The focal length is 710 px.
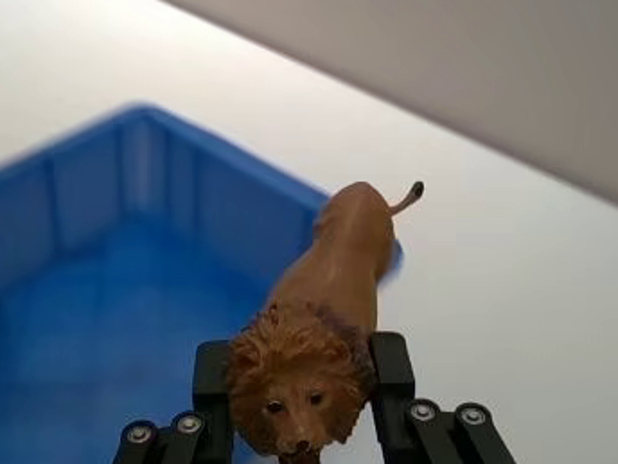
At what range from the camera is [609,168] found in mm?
506

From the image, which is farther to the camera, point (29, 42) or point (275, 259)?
point (29, 42)

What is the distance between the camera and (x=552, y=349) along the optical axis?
15.57 inches

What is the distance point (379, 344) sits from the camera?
16.7 centimetres

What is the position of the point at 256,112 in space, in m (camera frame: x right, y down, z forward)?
(-0.041, -0.092, 0.540)

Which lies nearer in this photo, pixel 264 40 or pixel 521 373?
pixel 521 373

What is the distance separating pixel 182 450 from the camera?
14.3 centimetres

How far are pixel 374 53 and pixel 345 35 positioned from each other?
3.0cm

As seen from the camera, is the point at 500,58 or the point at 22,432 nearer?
the point at 22,432

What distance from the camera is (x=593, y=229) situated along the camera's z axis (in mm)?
481

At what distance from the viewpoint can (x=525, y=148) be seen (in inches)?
21.12

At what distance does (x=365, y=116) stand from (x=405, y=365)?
0.409 meters

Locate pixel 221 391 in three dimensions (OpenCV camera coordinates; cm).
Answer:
(-1.9, 3.5, 15.8)

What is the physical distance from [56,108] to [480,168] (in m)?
0.315

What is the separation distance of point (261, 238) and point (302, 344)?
22.1cm

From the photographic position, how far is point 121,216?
41.6cm

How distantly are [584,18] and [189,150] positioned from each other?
28.0 centimetres

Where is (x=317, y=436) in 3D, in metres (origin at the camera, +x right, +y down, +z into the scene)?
(0.002, 0.043, 0.153)

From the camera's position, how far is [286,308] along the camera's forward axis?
0.168 metres

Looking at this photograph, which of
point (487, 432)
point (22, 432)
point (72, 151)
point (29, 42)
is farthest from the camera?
point (29, 42)

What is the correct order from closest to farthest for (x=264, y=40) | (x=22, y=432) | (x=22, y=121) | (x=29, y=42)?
(x=22, y=432), (x=22, y=121), (x=29, y=42), (x=264, y=40)

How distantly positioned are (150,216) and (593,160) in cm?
31.4

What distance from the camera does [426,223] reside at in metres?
0.465
